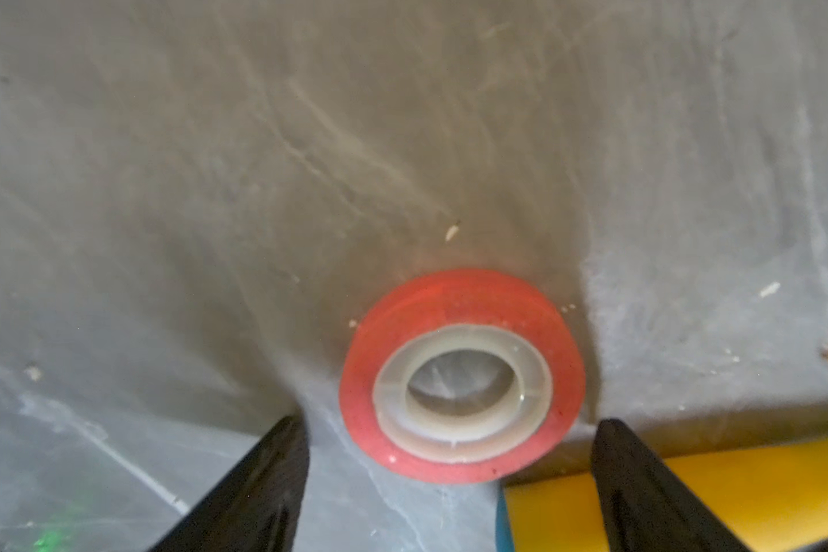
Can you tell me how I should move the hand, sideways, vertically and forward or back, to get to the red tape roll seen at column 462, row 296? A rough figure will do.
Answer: right by 4 mm, up by 40 mm and forward by 2 mm
